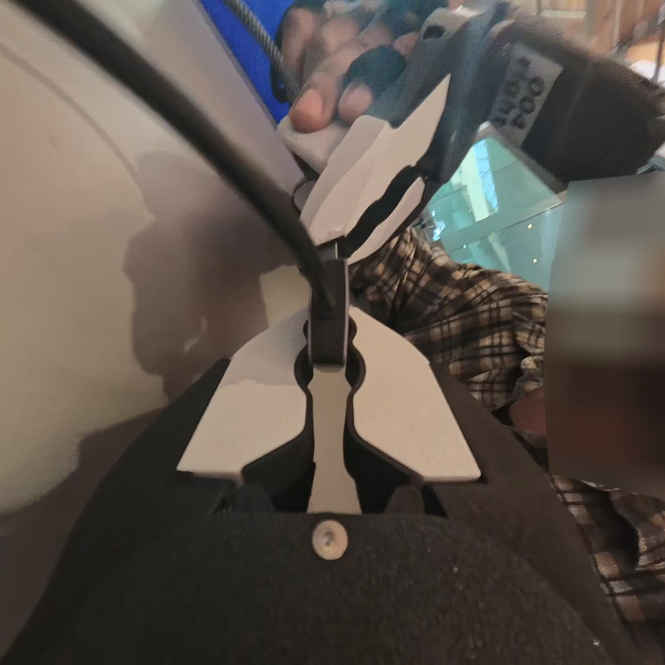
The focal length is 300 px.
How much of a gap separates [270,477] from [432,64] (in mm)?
146

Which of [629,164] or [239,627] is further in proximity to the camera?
[629,164]

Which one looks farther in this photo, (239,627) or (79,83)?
(79,83)

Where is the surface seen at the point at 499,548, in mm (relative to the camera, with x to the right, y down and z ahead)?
(28, 35, 49)

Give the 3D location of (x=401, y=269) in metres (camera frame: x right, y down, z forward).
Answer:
(0.102, -0.093, 0.439)

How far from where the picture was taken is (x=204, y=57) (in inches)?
11.99

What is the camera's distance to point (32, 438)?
10.1cm

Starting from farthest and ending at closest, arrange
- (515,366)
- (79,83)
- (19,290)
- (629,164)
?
(515,366), (79,83), (629,164), (19,290)

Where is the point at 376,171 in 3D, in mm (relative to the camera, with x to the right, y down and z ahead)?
(17, -63, 117)

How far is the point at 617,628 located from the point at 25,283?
0.183 metres

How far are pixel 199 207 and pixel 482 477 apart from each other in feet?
0.773

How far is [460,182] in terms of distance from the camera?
358.6cm

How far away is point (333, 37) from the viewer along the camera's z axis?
140mm

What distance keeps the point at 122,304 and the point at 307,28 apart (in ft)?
0.529

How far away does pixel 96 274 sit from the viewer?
5.44 inches

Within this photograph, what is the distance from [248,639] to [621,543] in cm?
34.8

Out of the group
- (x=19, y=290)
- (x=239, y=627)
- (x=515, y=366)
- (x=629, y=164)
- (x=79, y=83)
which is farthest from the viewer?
(x=515, y=366)

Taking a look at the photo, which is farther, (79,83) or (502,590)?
(79,83)

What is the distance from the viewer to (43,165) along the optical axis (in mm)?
134

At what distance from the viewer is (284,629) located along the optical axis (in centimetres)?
4.0

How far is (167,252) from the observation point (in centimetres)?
17.8

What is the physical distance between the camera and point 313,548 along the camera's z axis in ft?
0.158

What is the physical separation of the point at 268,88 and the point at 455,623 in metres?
0.517
